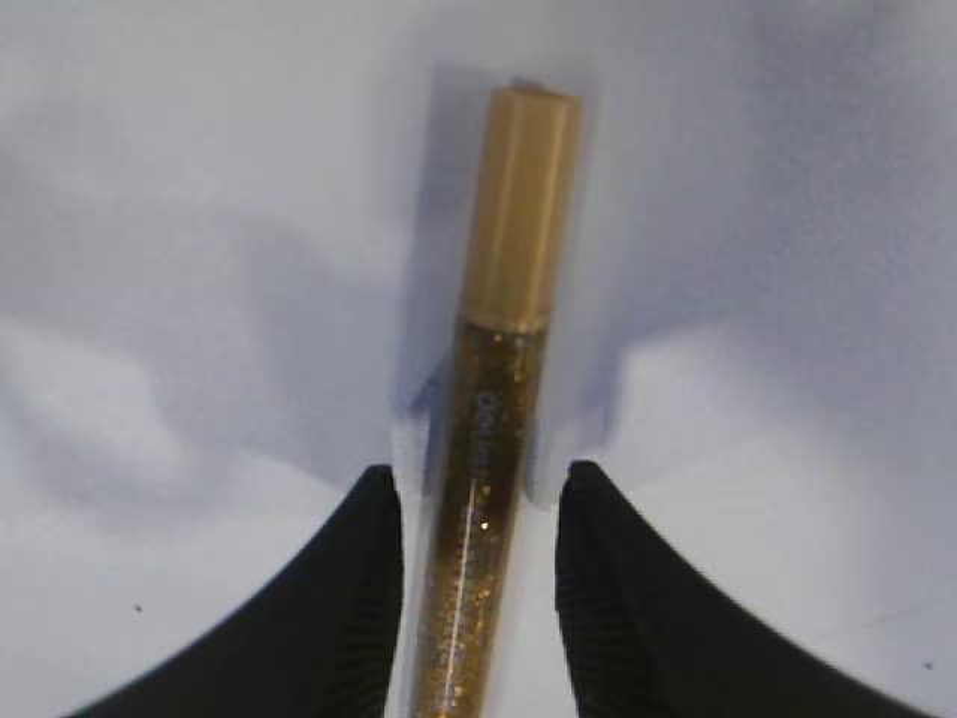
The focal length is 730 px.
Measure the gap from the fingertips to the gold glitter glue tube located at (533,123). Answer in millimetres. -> ~58 millimetres
